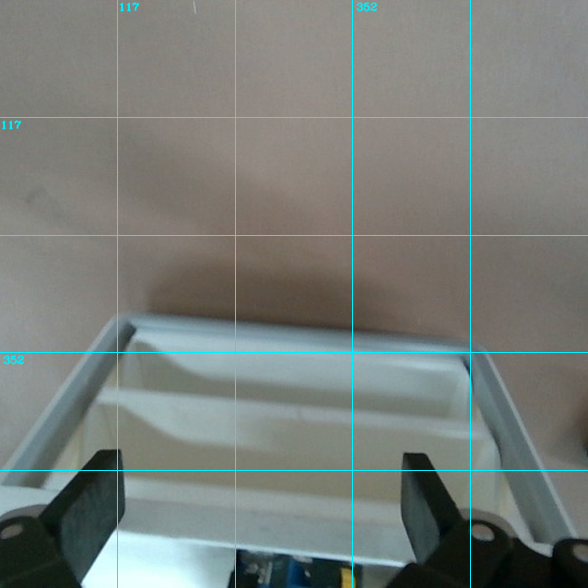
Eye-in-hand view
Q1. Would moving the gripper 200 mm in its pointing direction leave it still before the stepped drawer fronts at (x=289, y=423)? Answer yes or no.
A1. no

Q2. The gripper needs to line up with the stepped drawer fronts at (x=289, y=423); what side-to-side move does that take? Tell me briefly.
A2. Estimate: 8 mm to the right.

